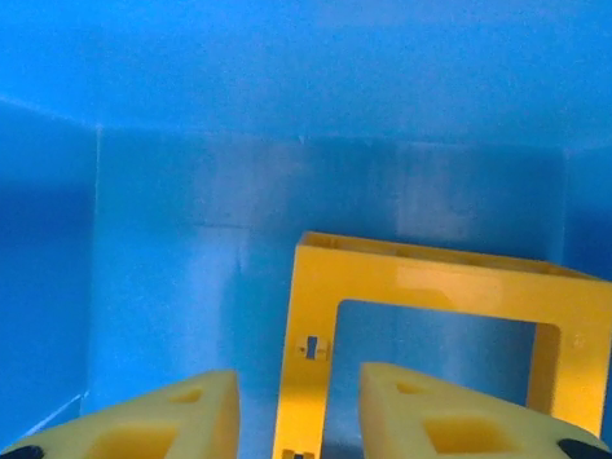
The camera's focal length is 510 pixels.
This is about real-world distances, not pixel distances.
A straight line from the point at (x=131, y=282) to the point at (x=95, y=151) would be 4 centimeters long.
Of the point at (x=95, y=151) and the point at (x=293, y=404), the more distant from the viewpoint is the point at (x=95, y=151).
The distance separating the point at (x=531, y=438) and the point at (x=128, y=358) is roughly 11 centimeters.
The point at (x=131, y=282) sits 14 centimeters from the camera.
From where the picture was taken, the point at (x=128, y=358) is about 14 centimeters away.
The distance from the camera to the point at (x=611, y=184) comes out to 11 centimeters.
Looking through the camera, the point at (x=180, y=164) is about 13 centimeters away.
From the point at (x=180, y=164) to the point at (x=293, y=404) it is 7 centimeters.
